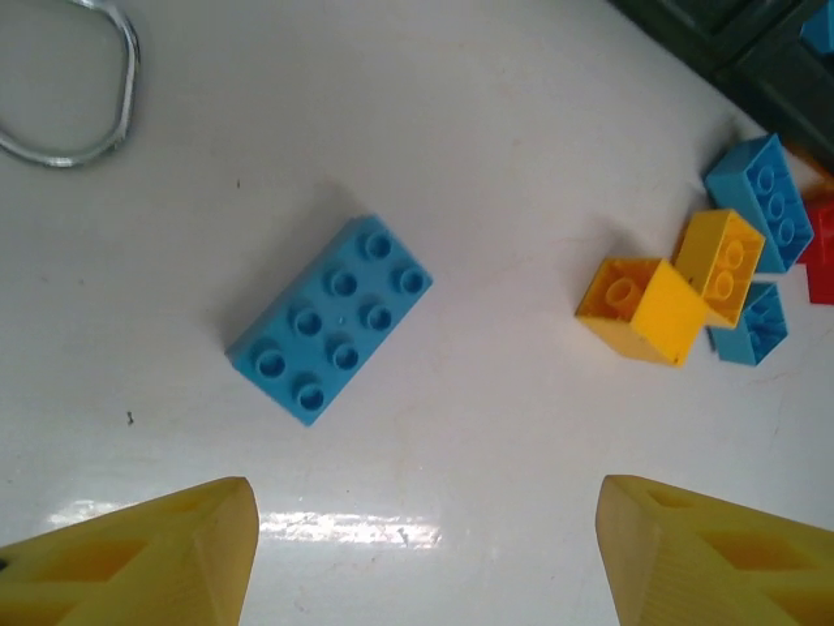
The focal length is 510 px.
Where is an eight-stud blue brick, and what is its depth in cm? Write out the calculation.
Position in the image: (329, 320)
Endpoints: (264, 393), (400, 243)
Size in the image = sqrt((400 - 264)^2 + (393 - 243)^2) = 202 px
Physical size ≈ 6.3 cm
Distance = focal length * physical size / size in the image = 510 * 6.3 / 202 = 15.9 cm
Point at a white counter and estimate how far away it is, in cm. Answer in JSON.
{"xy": [495, 131], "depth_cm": 20.1}
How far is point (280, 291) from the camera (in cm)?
17.0
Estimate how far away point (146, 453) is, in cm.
15.6
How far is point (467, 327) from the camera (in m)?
0.204
